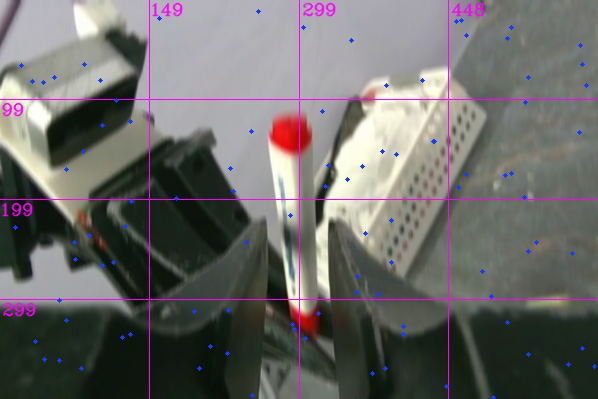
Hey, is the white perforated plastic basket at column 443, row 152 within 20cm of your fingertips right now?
No.

